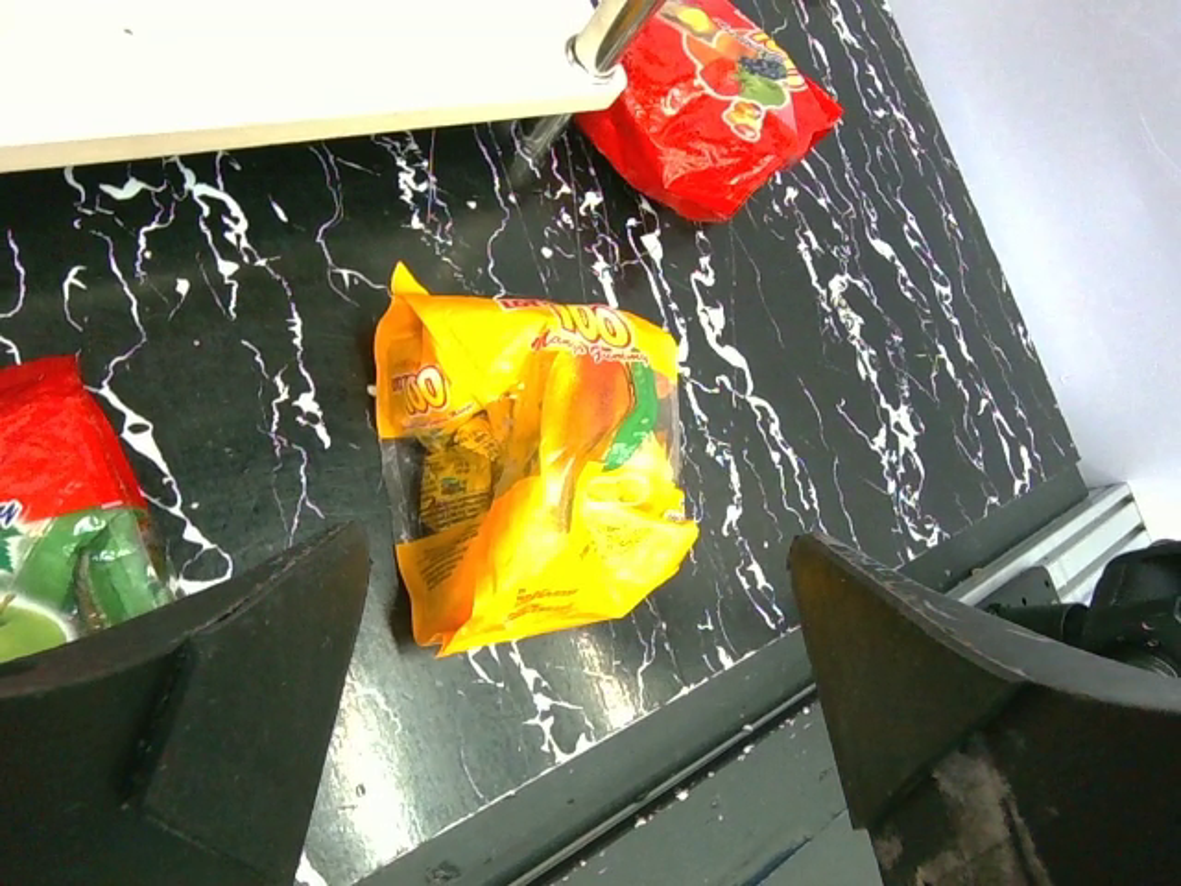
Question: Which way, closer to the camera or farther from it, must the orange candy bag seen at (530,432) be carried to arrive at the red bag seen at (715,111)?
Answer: farther

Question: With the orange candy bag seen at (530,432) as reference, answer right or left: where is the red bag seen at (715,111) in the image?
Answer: right

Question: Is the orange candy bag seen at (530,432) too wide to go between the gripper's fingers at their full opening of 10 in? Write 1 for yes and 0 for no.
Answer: 0

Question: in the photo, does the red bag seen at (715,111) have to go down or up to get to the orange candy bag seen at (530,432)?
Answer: down

